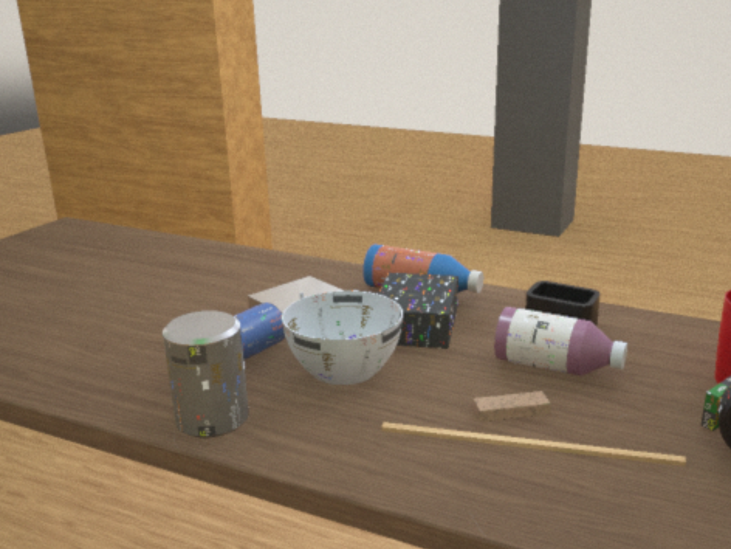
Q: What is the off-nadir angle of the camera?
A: 69 deg
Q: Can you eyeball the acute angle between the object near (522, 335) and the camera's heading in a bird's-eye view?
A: 61 deg
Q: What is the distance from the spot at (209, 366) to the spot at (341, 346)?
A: 5.6in
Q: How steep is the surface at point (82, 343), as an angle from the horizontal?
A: 0 deg
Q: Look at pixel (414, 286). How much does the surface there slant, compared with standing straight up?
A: 90 deg
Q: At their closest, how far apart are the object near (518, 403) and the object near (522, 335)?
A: 2.1in
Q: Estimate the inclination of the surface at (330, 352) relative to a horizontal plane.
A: 80 deg
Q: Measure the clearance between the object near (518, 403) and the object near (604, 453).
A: 1.1in
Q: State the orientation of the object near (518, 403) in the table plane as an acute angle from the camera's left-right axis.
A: 8 deg
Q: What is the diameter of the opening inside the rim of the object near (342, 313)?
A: 5.3in
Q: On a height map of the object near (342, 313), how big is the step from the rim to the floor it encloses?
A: 2.7in
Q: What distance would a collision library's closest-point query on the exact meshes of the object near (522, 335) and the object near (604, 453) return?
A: 5.1in
